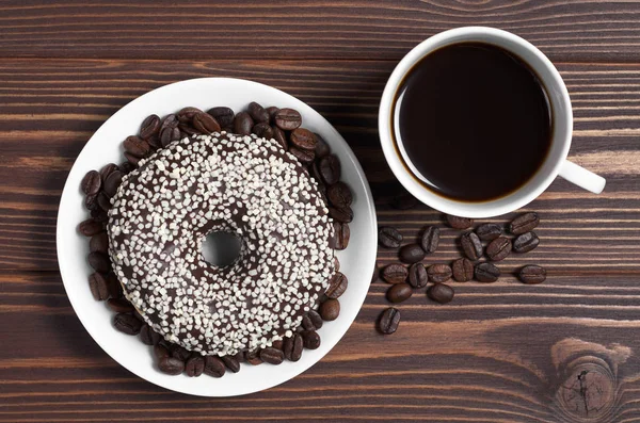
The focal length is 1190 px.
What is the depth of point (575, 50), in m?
0.596
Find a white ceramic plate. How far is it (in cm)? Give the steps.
Pixel: (111, 151)
Opposite edges: (69, 174), (361, 305)
Span in the image = √((361 − 69)² + (305 − 174)²) = 320 px
Real span ≈ 15.1 cm
Distance from the camera = focal length × real span ÷ span in the image = 1190 × 15.1 ÷ 320 = 56.2 cm
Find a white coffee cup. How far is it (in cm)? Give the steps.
Pixel: (557, 135)
Opposite edges: (386, 86), (604, 180)
Span in the image = √((604 − 386)² + (180 − 86)²) = 237 px
Real span ≈ 10.7 cm
Distance from the camera = focal length × real span ÷ span in the image = 1190 × 10.7 ÷ 237 = 53.7 cm
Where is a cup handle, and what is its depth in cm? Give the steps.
Pixel: (582, 177)
Opposite edges: (561, 166), (604, 188)
Span in the image = √((604 − 561)² + (188 − 166)²) = 48 px
Real span ≈ 2.1 cm
Distance from the camera = focal length × real span ÷ span in the image = 1190 × 2.1 ÷ 48 = 52.1 cm
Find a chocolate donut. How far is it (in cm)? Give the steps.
Pixel: (204, 209)
Opposite edges: (125, 177), (313, 305)
Span in the image = √((313 − 125)² + (305 − 177)²) = 227 px
Real span ≈ 10.6 cm
Distance from the camera = focal length × real span ÷ span in the image = 1190 × 10.6 ÷ 227 = 55.6 cm
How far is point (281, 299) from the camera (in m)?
0.561
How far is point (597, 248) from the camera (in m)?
0.604
